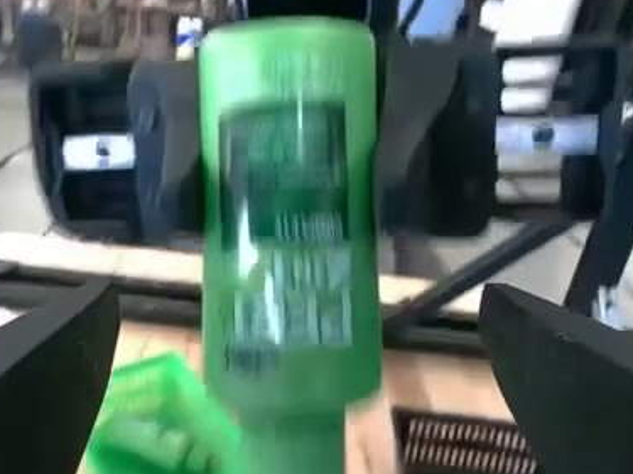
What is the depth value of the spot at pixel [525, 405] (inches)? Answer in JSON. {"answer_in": 3.8}
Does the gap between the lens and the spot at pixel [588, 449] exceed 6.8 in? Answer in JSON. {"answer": false}
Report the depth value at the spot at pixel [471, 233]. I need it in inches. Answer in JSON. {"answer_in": 6.7}
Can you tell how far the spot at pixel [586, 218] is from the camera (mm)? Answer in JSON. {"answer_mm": 190}
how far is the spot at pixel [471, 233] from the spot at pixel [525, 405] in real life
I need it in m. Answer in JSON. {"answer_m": 0.081}
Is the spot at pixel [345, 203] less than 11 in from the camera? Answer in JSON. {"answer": true}
